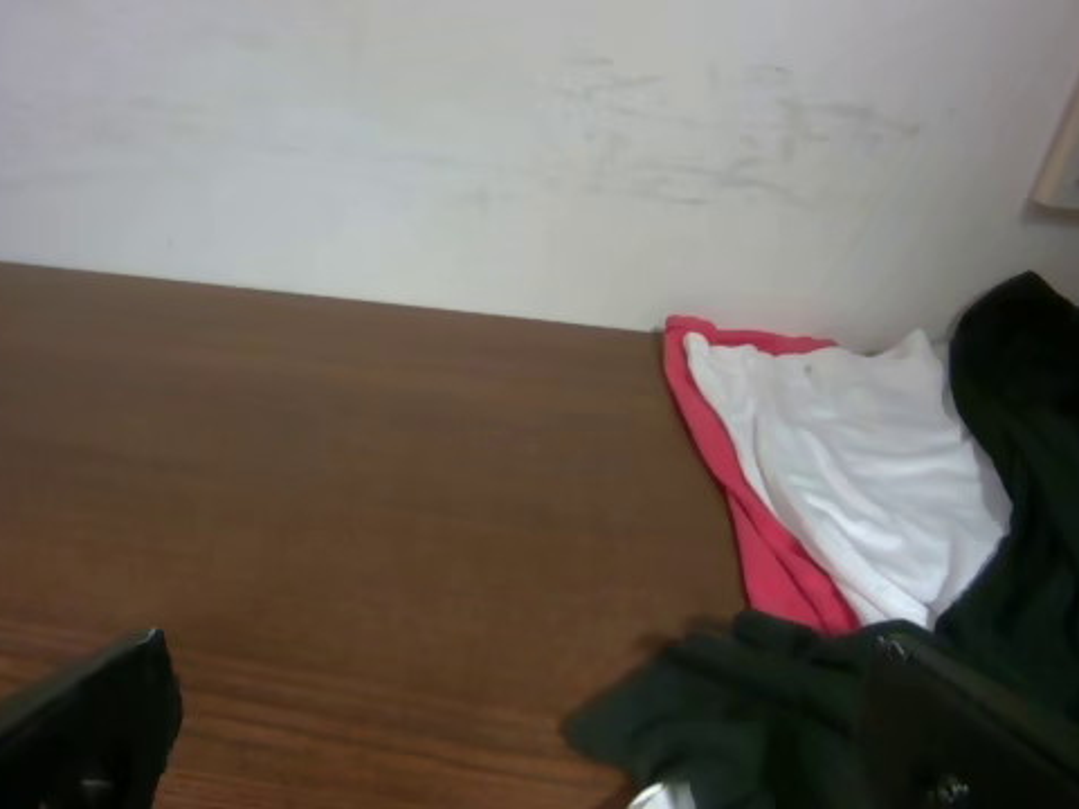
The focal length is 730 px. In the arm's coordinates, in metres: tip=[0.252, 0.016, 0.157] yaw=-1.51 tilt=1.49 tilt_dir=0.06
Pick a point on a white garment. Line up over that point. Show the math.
White garment: at (862, 459)
Going straight down, the gripper lands: below the image
Gap right in the image ≈ 0.234 m
Gap up in the image ≈ 0.329 m
Image right, in the arm's axes = (cos(yaw), sin(yaw)) = (cos(-1.51), sin(-1.51)) = (0.061, -0.998)
Image up, in the arm's axes = (-sin(yaw), cos(yaw)) = (0.998, 0.061)
Move = gap right × image right + gap up × image up = 0.234 × (0.061, -0.998) + 0.329 × (0.998, 0.061) = (0.343, -0.213) m
Goal = tip + move = (0.252, 0.016) + (0.343, -0.213) = (0.595, -0.197) m
Distance to move = √(0.343² + (-0.213)²) = 0.404 m
Lined up before moving (within 0.02 m)? 0.404 ≥ 0.02, so no
